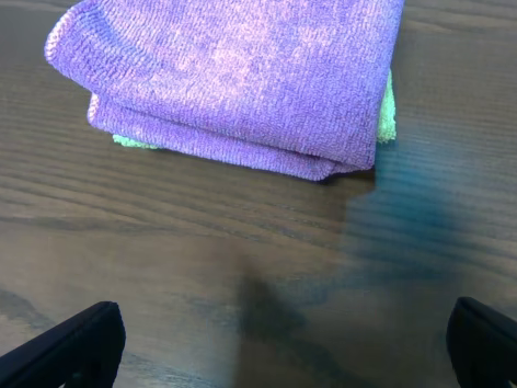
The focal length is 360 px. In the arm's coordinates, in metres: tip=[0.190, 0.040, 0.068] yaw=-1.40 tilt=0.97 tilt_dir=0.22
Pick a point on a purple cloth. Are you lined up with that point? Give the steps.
Purple cloth: pixel (236, 79)
Where the gripper would land, going straight down: (287, 348)
Offset right in the picture ≈ -0.018 m
Offset up in the picture ≈ 0.097 m
Picture right, in the arm's axes = (cos(yaw), sin(yaw)) = (cos(-1.40), sin(-1.40)) = (0.170, -0.985)
Picture up, in the arm's axes = (-sin(yaw), cos(yaw)) = (0.985, 0.170)
Move = offset right × picture right + offset up × picture up = -0.018 × (0.170, -0.985) + 0.097 × (0.985, 0.170) = (0.092, 0.034) m
New position = tip + move = (0.190, 0.040) + (0.092, 0.034) = (0.282, 0.074) m
Distance to move = √(0.092² + 0.034²) = 0.098 m
Lined up (within 0.02 m)? 0.098 ≥ 0.02, so no
